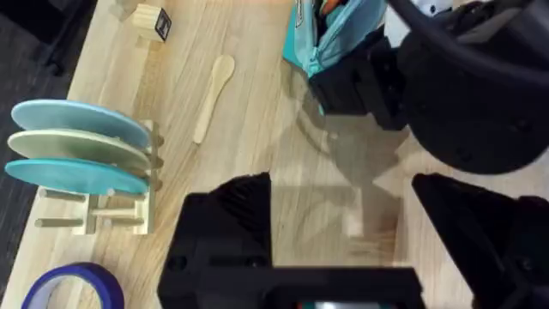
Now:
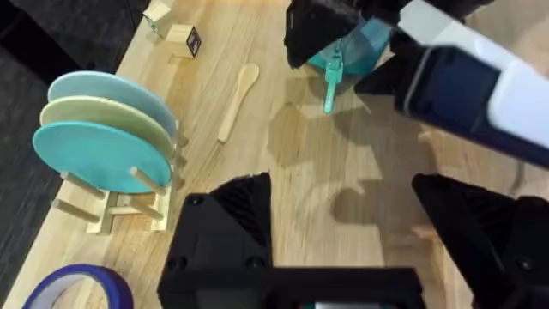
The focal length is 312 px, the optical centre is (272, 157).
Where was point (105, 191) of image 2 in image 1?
[86, 194]
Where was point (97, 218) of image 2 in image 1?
[80, 222]
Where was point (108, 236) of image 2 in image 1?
[93, 235]
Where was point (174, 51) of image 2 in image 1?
[142, 34]
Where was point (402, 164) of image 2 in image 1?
[368, 173]
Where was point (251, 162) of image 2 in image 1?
[227, 165]
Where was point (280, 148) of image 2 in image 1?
[255, 151]
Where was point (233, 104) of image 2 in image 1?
[208, 101]
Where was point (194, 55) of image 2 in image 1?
[164, 38]
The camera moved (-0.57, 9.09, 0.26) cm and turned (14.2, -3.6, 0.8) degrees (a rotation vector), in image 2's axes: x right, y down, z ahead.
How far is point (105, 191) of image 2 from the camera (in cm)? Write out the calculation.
Same point in image 1: (86, 194)
Lens distortion: small
Corrected for the turn = (86, 194) rotated by (-14.2, 3.6, -0.8) degrees = (102, 276)
Parallax in y = 276 - 191 = 85 px
Pixels from centre = 276 - 157 = 119 px
Depth = (focal length * move down - pixels from centre * move ahead) / parallax = (312 * 9.09 - 119 * 0.26) / 85 = (2836.08 - 30.94) / 85 = 2805.14 / 85 = 33.0 cm
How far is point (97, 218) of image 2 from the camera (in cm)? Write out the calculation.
Same point in image 1: (80, 222)
Lens distortion: small
Corrected for the turn = (80, 222) rotated by (-14.2, 3.6, -0.8) degrees = (92, 307)
Parallax in y = 307 - 218 = 89 px
Pixels from centre = 307 - 157 = 150 px
Depth = (focal length * move down - pixels from centre * move ahead) / parallax = (312 * 9.09 - 150 * 0.26) / 89 = (2836.08 - 39) / 89 = 2797.08 / 89 = 31.4 cm
